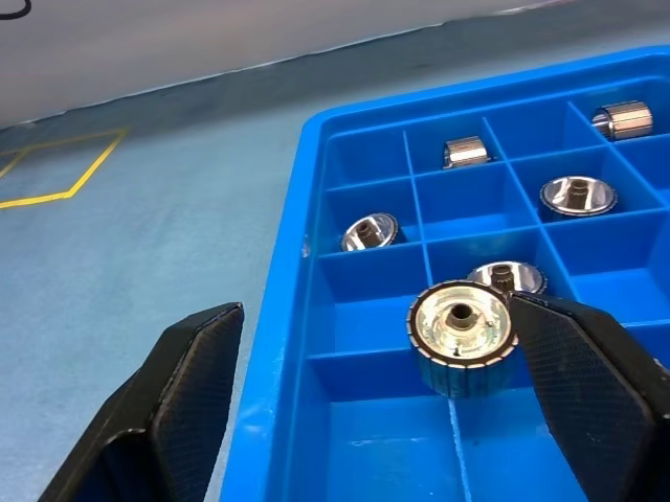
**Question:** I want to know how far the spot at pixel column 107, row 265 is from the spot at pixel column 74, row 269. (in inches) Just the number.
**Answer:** 1.1

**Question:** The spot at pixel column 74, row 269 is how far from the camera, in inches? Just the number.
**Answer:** 12.0

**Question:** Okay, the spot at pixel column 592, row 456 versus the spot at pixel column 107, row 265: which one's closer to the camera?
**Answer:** spot at pixel column 592, row 456

